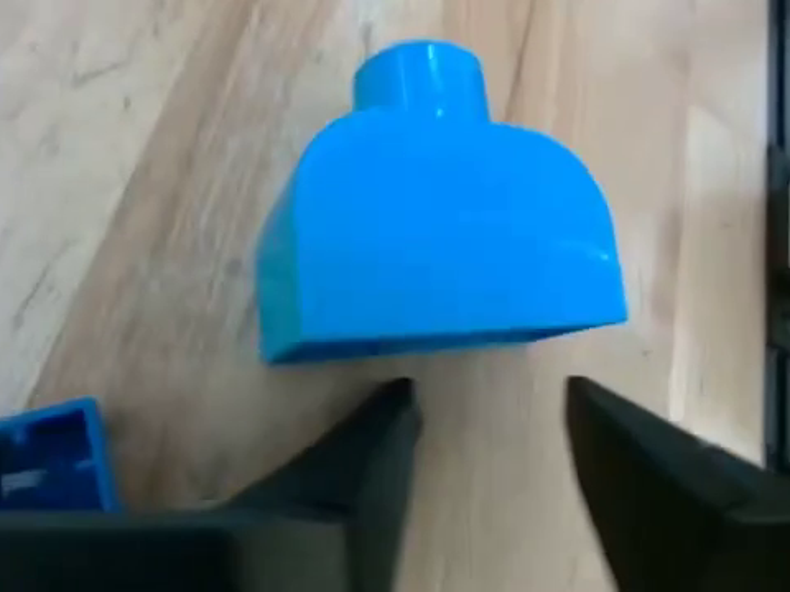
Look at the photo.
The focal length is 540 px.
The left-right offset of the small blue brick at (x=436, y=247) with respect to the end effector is 10 mm to the left.
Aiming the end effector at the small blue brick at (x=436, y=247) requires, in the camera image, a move up.
